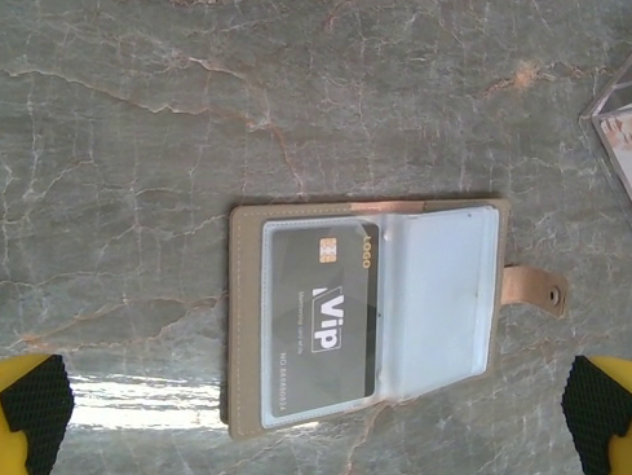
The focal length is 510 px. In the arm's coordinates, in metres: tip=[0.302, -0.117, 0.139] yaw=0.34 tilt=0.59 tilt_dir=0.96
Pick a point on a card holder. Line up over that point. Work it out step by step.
Card holder: at (367, 319)
Going straight down, the gripper lands at: (167, 245)
Gap right in the image ≈ 0.089 m
Gap up in the image ≈ -0.044 m
Image right, in the arm's axes = (cos(yaw), sin(yaw)) = (cos(0.34), sin(0.34)) = (0.943, 0.333)
Image up, in the arm's axes = (-sin(yaw), cos(yaw)) = (-0.333, 0.943)
Move = gap right × image right + gap up × image up = 0.089 × (0.943, 0.333) + (-0.044) × (-0.333, 0.943) = (0.099, -0.012) m
Target = tip + move = (0.302, -0.117) + (0.099, -0.012) = (0.401, -0.129) m
Distance to move = √(0.099² + (-0.012)²) = 0.100 m
Already lined up (within 0.02 m)? 0.100 ≥ 0.02, so no
